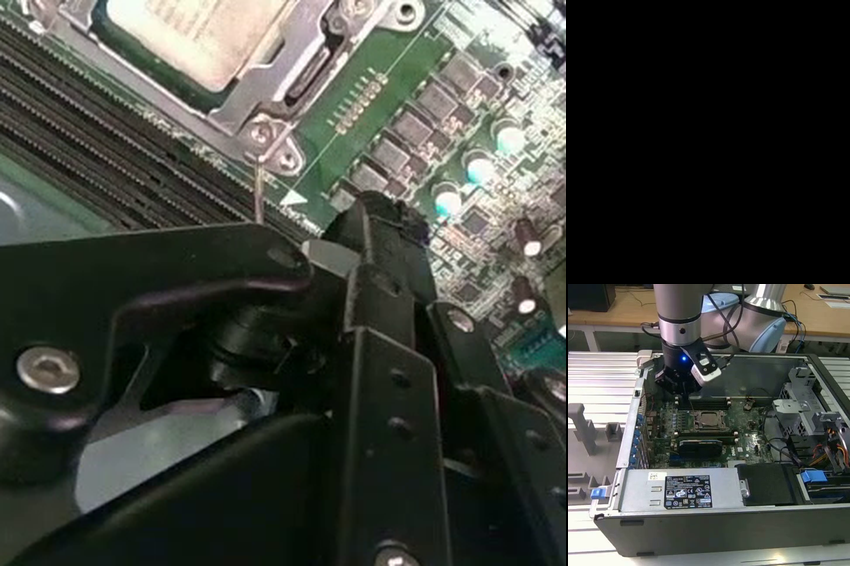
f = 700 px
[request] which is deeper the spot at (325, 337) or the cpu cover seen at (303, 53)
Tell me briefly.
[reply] Looks like the cpu cover seen at (303, 53).
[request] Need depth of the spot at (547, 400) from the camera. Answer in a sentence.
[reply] The spot at (547, 400) sits about 11.1 centimeters away.
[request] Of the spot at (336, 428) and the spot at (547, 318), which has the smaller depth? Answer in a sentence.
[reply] I'd say the spot at (336, 428).
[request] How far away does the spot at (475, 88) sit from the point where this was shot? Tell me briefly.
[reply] 19.2 centimeters from the camera.
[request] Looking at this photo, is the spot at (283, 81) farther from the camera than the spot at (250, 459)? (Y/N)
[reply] Y
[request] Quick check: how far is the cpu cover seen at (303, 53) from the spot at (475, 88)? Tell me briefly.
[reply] Around 5.0 centimeters.
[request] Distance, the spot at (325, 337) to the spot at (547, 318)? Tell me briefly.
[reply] Straight line: 14.4 centimeters.
